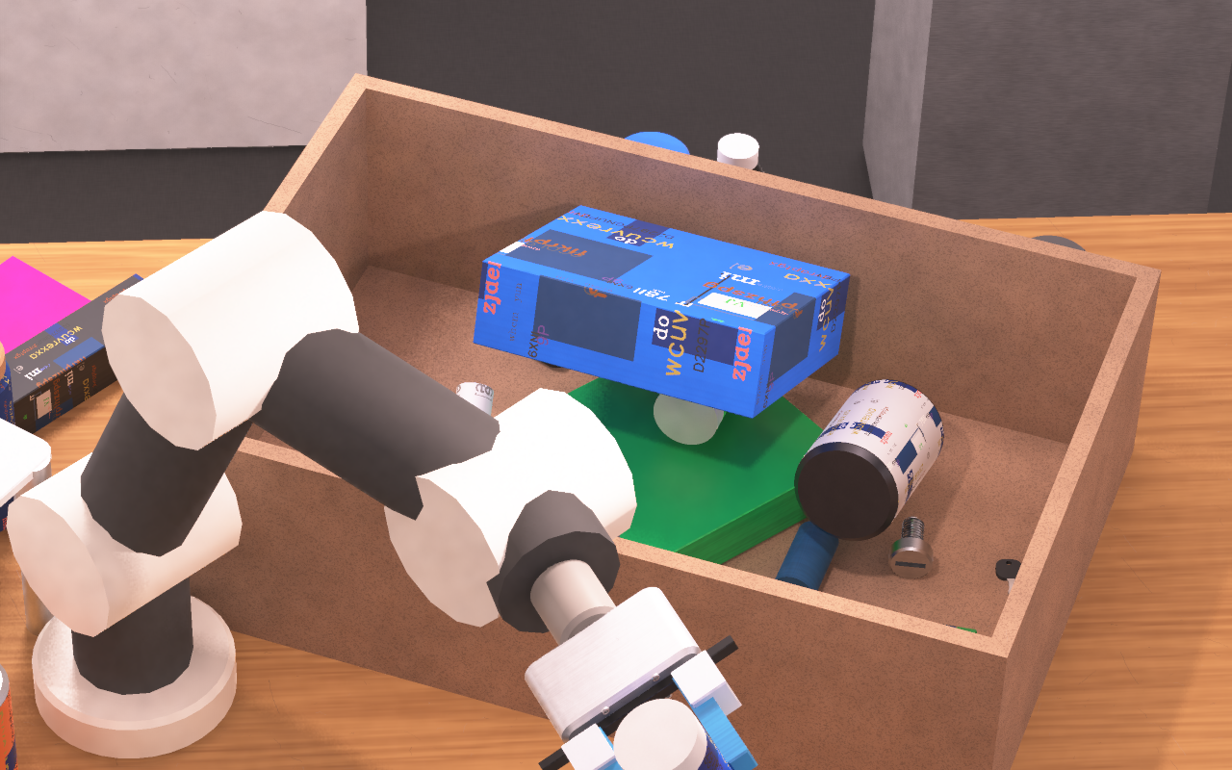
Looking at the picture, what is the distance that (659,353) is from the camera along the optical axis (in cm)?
269.0

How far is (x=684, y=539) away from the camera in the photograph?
275.1cm

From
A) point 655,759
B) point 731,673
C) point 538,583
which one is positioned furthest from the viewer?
point 731,673

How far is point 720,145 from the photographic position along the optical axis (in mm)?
2958

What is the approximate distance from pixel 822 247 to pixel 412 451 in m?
0.58

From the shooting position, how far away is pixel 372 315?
2.98m

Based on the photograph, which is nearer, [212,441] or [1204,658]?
[212,441]

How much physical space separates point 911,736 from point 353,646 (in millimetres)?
390

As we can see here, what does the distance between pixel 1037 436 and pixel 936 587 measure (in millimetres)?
177

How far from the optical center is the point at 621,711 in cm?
228.5

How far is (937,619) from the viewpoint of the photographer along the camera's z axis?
9.052ft

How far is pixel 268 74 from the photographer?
4.26 metres

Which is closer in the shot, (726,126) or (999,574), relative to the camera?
(999,574)

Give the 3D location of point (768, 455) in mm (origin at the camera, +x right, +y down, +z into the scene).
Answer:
(106, 49, 2816)

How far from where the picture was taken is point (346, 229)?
2948 millimetres

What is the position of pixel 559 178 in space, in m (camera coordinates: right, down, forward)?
(-0.040, -0.148, 2.900)

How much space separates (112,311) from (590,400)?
578 millimetres
